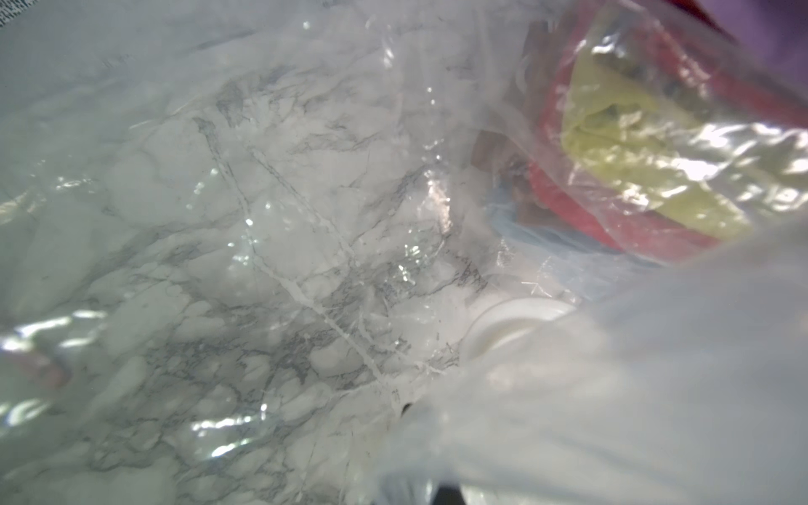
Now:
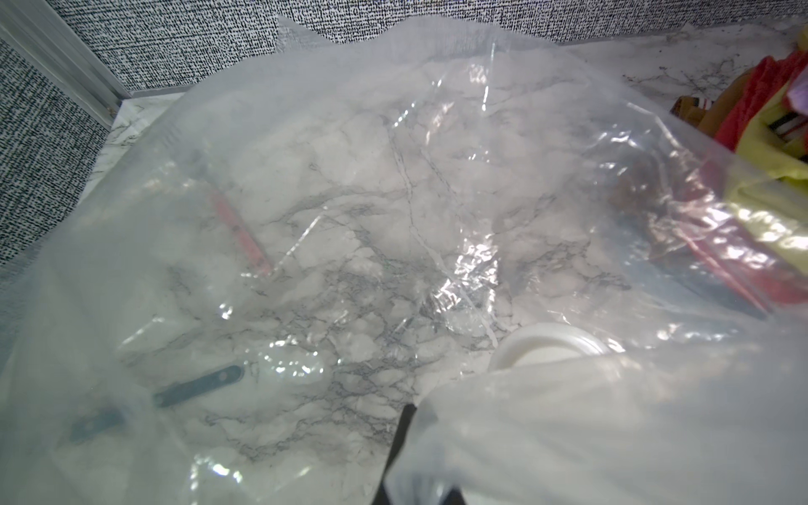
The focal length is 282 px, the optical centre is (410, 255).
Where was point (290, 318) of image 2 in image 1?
[106, 432]
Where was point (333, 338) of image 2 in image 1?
[171, 437]
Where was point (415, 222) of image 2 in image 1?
[258, 249]
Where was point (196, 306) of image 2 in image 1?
out of view
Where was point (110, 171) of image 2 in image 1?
out of view
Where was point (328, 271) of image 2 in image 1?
[150, 350]
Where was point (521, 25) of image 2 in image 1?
out of view
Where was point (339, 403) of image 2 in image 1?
out of view
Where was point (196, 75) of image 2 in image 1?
out of view
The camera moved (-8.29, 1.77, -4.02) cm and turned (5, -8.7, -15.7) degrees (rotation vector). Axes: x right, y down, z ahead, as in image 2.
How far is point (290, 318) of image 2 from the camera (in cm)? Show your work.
In image 1: (106, 432)
Lens distortion: small, but non-square pixels can throw off triangulation
Depth by eye ≈ 23.3 cm
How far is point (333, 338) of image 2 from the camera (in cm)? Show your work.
In image 1: (171, 437)
Lens distortion: small, but non-square pixels can throw off triangulation
Depth by eye ≈ 22.6 cm
